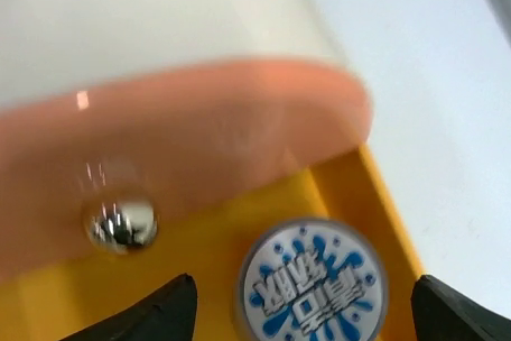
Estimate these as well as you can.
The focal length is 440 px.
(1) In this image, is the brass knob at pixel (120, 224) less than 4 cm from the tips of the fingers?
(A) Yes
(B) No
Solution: (B)
